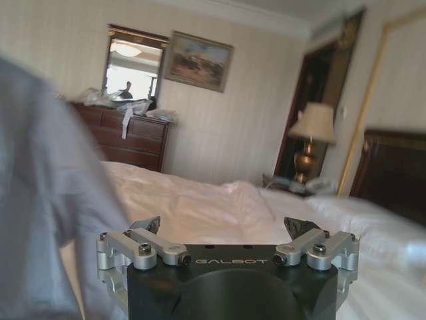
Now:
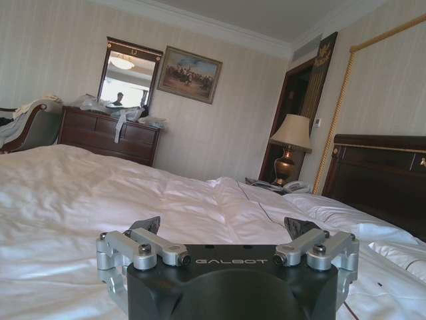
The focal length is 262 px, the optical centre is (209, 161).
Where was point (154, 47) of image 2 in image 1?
[159, 32]
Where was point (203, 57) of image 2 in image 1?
[212, 41]
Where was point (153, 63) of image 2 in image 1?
[159, 50]
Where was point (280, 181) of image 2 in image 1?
[301, 178]
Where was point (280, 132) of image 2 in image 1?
[300, 123]
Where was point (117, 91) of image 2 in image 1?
[124, 79]
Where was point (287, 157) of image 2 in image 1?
[308, 152]
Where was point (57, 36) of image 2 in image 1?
[56, 25]
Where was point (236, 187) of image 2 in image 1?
[257, 196]
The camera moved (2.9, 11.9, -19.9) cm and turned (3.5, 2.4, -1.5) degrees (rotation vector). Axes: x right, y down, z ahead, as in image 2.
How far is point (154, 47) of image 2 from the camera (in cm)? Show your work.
Match in image 1: (159, 32)
Lens distortion: small
Corrected for the turn = (159, 32) rotated by (-3.5, -2.4, 1.5) degrees = (152, 49)
Disparity in x = 152 − 154 = -2 px, too small to triangulate
Depth by eye ≈ 361.6 cm
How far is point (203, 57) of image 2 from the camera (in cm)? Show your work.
Match in image 1: (212, 41)
Lens distortion: small
Corrected for the turn = (212, 41) rotated by (-3.5, -2.4, 1.5) degrees = (204, 60)
Disparity in y = 60 − 57 = 3 px, too small to triangulate
Depth by eye ≈ 370.1 cm
